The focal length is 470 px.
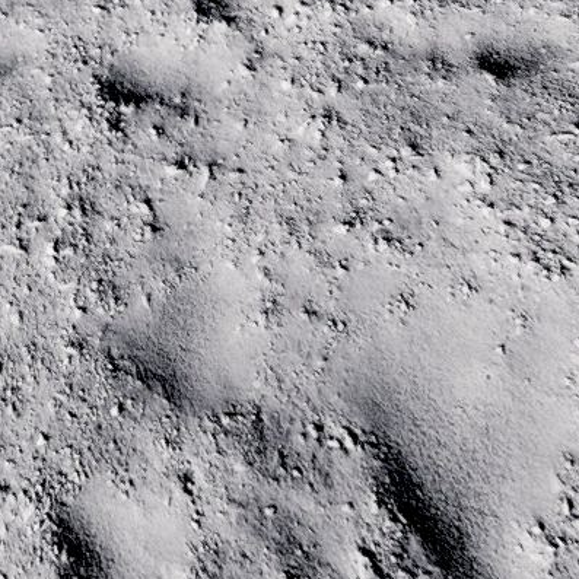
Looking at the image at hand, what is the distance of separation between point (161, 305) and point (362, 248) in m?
1.37

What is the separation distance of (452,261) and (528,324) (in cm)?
55

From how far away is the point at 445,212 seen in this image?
2.92 metres

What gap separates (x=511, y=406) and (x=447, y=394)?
1.08ft

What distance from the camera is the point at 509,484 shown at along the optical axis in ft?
7.81

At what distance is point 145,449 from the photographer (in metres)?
2.81

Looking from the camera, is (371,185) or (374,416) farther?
(371,185)

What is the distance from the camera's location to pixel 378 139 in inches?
125

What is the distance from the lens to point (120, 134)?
3.59 metres

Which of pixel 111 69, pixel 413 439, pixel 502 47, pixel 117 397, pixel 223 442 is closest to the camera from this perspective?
pixel 413 439

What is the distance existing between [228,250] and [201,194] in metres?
0.49

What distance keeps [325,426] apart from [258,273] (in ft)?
3.43

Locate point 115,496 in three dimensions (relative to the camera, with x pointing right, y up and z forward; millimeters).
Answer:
(-1026, -1228, 2753)

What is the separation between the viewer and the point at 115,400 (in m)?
2.94

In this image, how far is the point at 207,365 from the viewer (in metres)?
2.91

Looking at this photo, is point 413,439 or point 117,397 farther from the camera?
point 117,397

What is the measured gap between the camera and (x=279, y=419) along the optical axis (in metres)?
2.73

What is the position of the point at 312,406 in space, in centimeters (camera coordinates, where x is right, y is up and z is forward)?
(14, -68, 272)

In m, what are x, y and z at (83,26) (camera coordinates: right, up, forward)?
(-1.75, 2.23, 3.99)

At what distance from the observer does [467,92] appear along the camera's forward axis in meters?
3.16

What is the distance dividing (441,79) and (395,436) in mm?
2404

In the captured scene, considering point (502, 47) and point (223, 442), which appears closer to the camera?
point (223, 442)

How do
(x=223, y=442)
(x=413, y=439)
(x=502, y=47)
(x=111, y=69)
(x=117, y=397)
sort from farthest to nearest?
(x=111, y=69), (x=502, y=47), (x=117, y=397), (x=223, y=442), (x=413, y=439)
